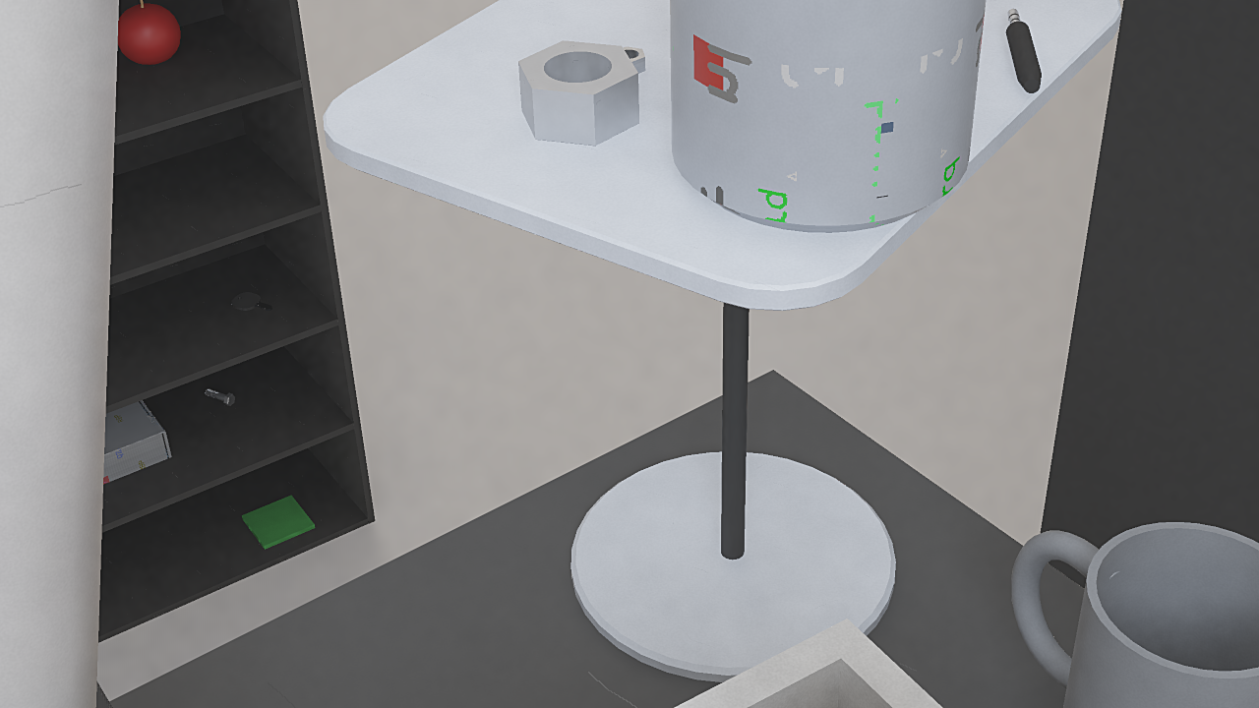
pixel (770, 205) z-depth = 45.7 centimeters.
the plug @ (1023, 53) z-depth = 53.2 centimeters.
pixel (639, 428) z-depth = 208.5 centimeters.
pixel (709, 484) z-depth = 71.5 centimeters.
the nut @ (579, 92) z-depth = 49.7 centimeters.
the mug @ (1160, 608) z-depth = 58.5 centimeters.
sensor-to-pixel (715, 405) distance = 77.0 centimeters.
